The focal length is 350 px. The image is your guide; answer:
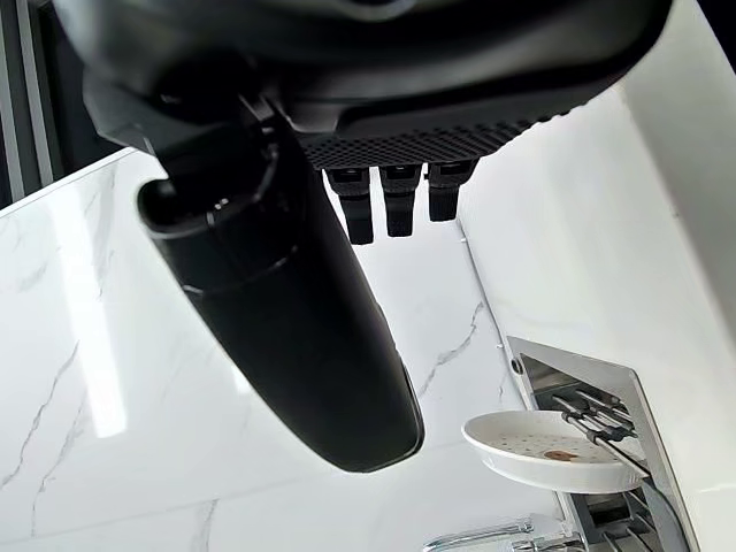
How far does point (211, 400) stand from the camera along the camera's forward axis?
0.722 m

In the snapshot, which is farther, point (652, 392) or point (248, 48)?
point (652, 392)

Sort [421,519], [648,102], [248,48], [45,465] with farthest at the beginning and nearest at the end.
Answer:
[45,465]
[421,519]
[648,102]
[248,48]

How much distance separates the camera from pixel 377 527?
2.052 ft

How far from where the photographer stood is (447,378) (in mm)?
657

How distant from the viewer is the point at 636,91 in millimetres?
143

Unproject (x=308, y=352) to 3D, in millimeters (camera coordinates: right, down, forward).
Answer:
(-10, 12, 64)

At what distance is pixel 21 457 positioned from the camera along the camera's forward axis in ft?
2.741

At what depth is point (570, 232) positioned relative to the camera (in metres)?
0.241

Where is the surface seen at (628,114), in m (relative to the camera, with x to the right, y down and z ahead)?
(0.115, -0.075, 0.151)

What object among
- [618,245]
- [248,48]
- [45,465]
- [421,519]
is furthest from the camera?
[45,465]

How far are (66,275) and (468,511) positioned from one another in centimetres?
103.7

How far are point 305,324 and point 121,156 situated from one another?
1.032 metres

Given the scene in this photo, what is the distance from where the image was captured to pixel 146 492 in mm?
734

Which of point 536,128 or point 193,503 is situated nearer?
point 536,128

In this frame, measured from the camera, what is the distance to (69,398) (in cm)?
81.4

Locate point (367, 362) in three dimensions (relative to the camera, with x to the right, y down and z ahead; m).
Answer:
(0.000, 0.015, 0.069)

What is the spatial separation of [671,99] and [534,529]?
0.690 m

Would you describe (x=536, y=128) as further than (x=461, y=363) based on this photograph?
No

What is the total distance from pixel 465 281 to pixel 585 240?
452 millimetres

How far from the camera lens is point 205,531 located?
696 millimetres

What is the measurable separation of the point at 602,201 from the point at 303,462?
0.657 m

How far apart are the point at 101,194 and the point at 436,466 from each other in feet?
3.195
